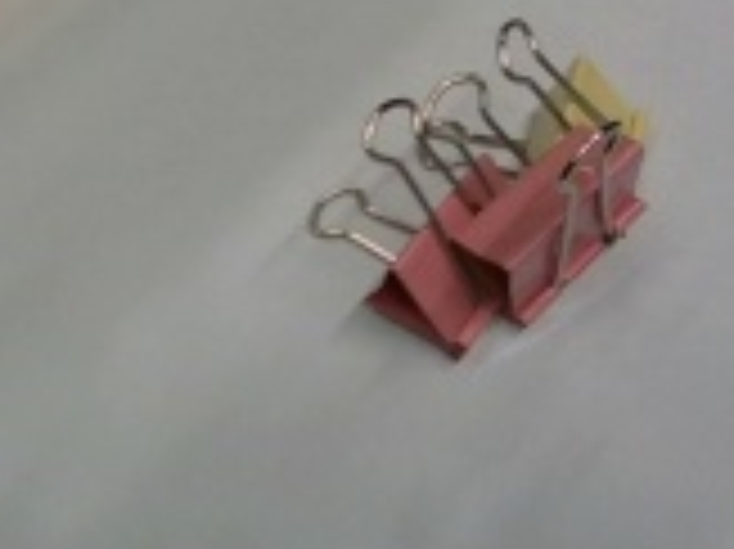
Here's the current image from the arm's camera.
Q1. Compute the depth of the point at (303, 348) in camera coordinates. Answer in cm.
A1. 23.4

Q2. So how far away from us is the point at (650, 267) in this picture? Answer in cm.
A2. 25.0

Q3. How far is the point at (650, 267) located from the point at (303, 348)? Answer in cm.
A3. 8.7

Q4. distance from the point at (78, 402) to the point at (655, 29)? Answer in cm.
A4. 19.6

Q5. What depth does the camera see the point at (538, 407) at? Answer in cm.
A5. 22.8

Q6. Okay, how far behind the point at (439, 465) does the point at (655, 29) sit? Answer in cm.
A6. 7.7

Q7. how far is the point at (538, 407) from the point at (439, 465) in real life
Answer in cm.
A7. 2.7

Q8. Looking at this photo, what's the depth of the point at (123, 357)? Answer in cm.
A8. 23.0

